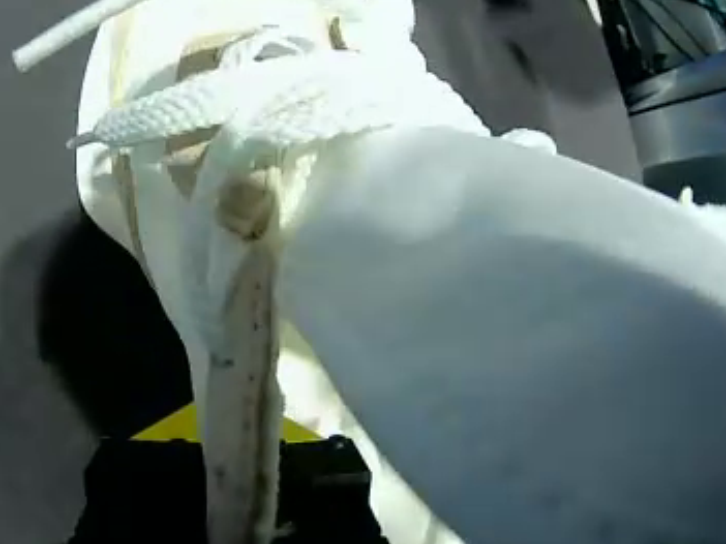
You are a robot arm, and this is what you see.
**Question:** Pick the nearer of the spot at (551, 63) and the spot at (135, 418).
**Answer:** The spot at (135, 418) is closer to the camera.

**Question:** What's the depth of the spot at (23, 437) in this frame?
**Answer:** It's 13.7 cm away.

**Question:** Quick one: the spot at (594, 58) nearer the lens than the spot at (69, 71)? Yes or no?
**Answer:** No.

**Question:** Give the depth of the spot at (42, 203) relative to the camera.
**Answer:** Depth: 13.8 cm.

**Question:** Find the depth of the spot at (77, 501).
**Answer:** Depth: 14.8 cm.

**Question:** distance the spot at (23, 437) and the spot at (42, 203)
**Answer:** Straight line: 10.4 cm.

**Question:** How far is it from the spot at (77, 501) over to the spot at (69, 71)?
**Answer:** Close to 19.5 cm.

